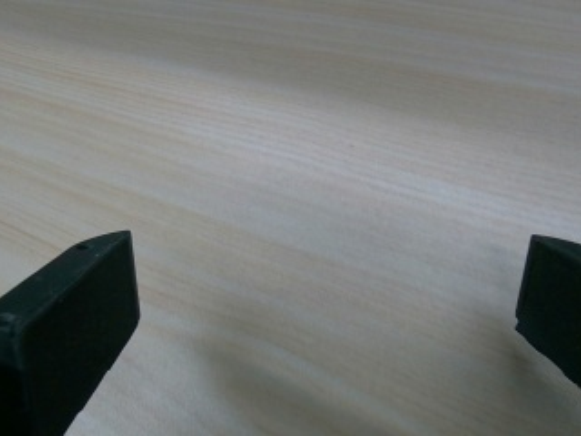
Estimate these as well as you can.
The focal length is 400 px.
[request] Camera distance of point (373, 297)?
[reply] From where the picture was taken, point (373, 297) is about 11.3 centimetres away.
[request] Which sits further from the lens, point (31, 128) or point (318, 369)?
[reply] As for point (318, 369) and point (31, 128), the farther away is point (31, 128).
[request] Guess how far point (364, 202) is from the lens.
[reply] Point (364, 202) lies at roughly 12.7 centimetres from the camera.
[request] How much distance separates the camera from point (324, 391)?
[reply] Seen from the camera, point (324, 391) lies at a depth of 10.4 centimetres.
